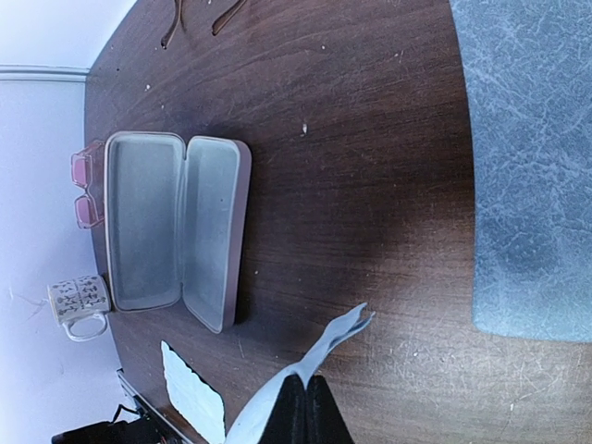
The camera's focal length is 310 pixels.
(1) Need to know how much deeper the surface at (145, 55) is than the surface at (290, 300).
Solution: 11.0 centimeters
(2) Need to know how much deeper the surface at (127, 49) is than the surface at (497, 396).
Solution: 24.0 centimeters
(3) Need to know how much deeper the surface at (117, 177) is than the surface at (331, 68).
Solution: 4.9 centimeters
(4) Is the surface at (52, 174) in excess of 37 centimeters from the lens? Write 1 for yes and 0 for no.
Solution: 1
